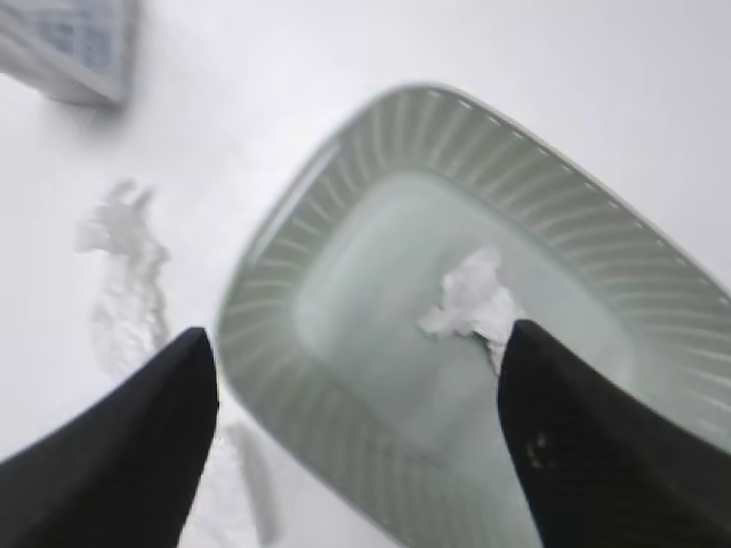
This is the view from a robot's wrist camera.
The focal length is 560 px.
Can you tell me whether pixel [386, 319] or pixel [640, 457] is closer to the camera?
Pixel [640, 457], it seems.

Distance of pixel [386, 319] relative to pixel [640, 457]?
22.6 centimeters or so.

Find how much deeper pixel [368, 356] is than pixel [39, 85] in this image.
4.9 centimeters farther.

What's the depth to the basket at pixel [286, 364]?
Its depth is about 27.4 centimeters.

